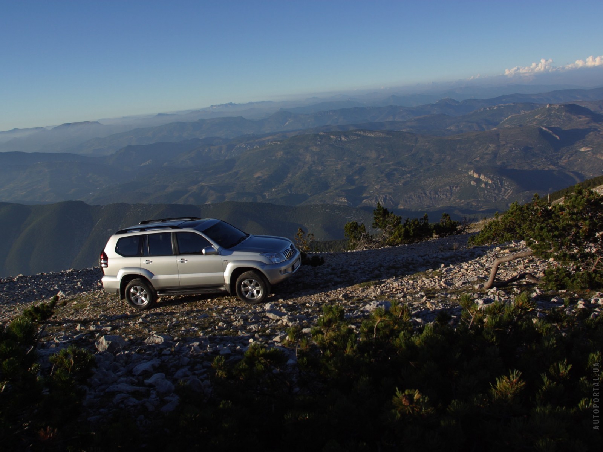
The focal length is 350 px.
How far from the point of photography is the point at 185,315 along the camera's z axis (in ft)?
27.1

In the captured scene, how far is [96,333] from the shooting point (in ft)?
23.4

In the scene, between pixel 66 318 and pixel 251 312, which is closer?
pixel 251 312

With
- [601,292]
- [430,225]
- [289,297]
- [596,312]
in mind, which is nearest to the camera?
[596,312]

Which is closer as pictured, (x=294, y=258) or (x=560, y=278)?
(x=560, y=278)

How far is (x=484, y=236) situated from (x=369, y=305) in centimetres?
1099

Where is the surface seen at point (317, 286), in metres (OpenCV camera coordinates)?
(0.46, 1.70, 9.97)

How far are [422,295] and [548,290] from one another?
2.48 metres

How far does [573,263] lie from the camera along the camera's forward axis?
736 cm

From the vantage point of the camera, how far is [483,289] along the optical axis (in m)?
7.78

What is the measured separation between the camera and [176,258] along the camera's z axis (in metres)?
9.17

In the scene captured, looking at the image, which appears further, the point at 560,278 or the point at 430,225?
the point at 430,225

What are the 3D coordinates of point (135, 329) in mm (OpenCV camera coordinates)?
(-3528, 2203, 7508)

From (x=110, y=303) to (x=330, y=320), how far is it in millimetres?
8930

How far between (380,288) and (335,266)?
10.5ft

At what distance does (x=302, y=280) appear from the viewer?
34.9ft

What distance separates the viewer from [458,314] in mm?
6227

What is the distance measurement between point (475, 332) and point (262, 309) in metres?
5.02

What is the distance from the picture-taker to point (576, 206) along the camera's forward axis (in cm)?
727

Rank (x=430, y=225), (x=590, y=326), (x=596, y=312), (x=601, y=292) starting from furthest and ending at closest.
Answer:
(x=430, y=225)
(x=601, y=292)
(x=596, y=312)
(x=590, y=326)

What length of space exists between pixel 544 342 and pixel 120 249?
31.1 feet

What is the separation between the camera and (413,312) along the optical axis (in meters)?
6.61

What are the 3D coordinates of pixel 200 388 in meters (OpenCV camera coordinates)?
(-1.18, 1.90, 4.13)
